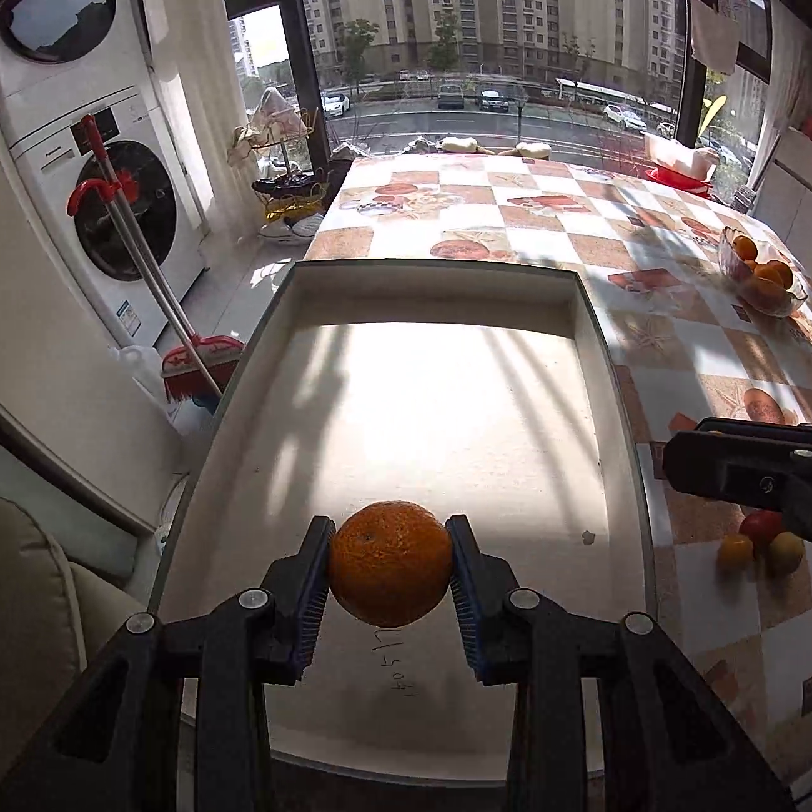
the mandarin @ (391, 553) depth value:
4 inches.
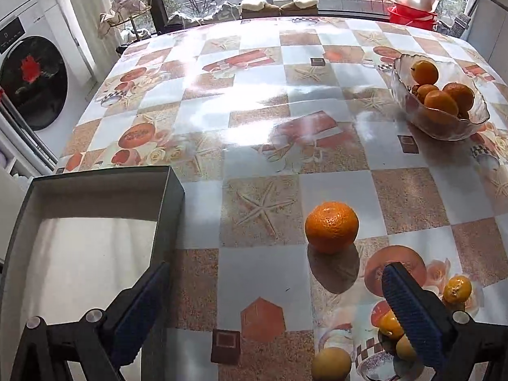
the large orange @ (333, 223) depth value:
6 inches.
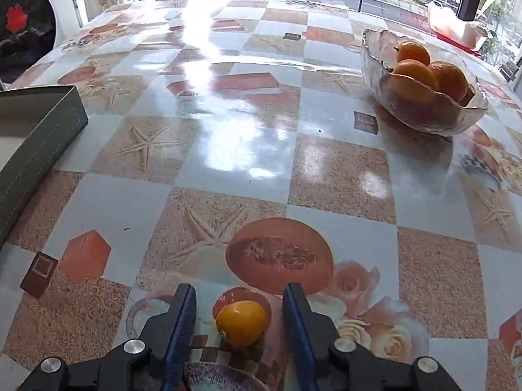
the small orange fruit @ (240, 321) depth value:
4 inches.
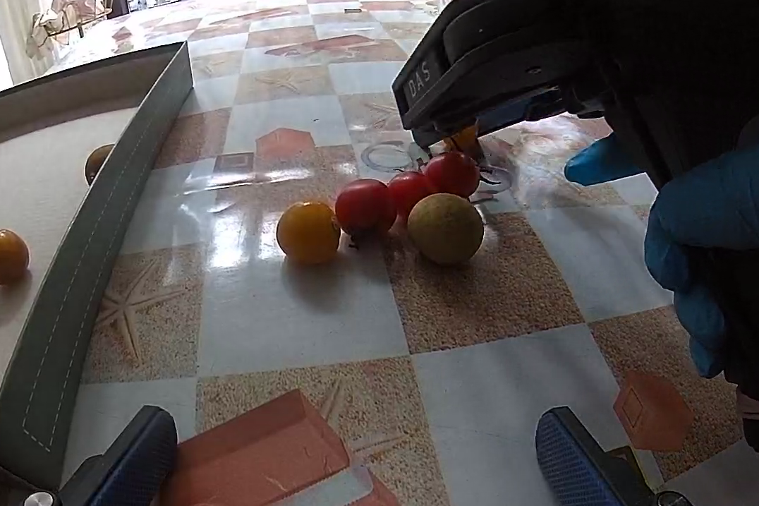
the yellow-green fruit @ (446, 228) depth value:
6 inches.
